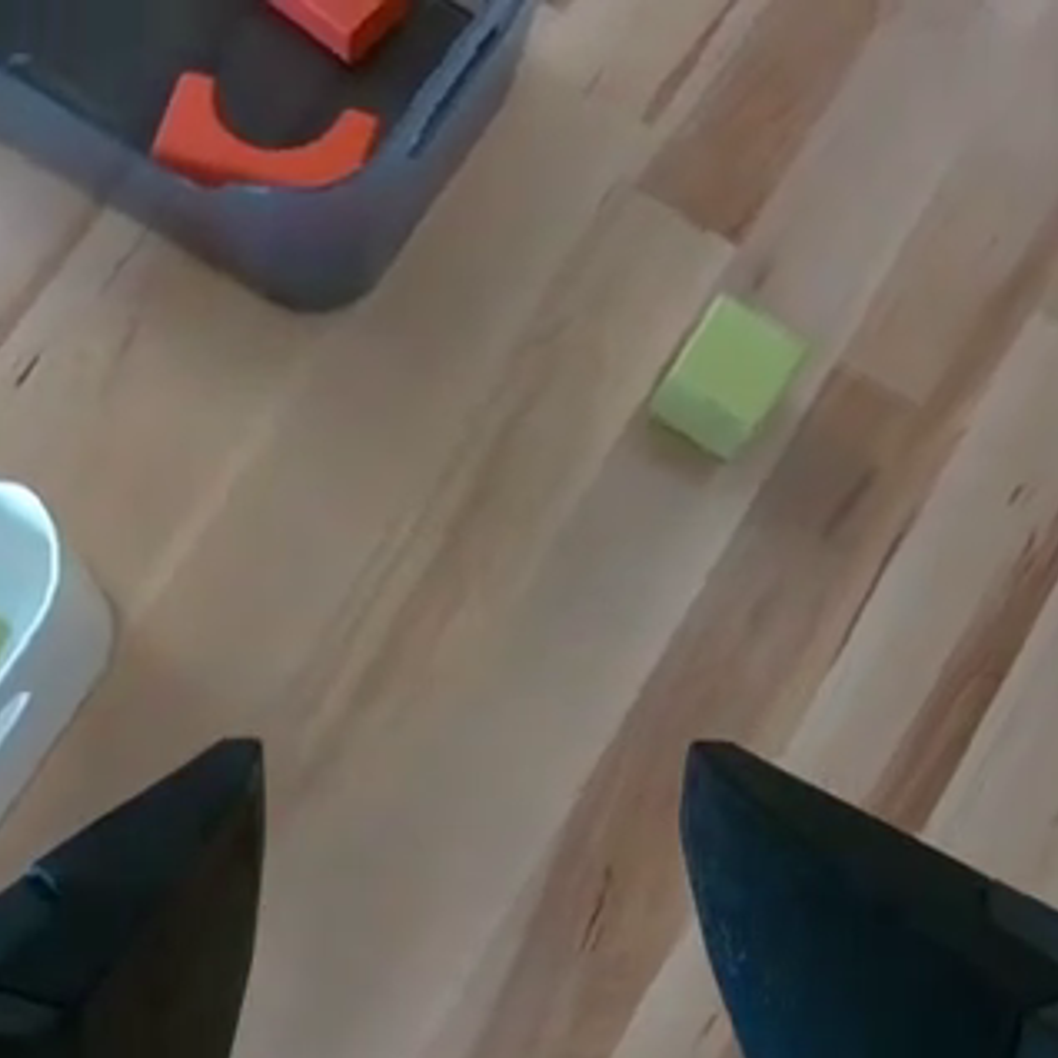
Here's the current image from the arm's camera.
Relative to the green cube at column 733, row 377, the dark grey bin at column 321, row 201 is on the left in the image.
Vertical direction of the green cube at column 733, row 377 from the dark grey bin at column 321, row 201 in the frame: down
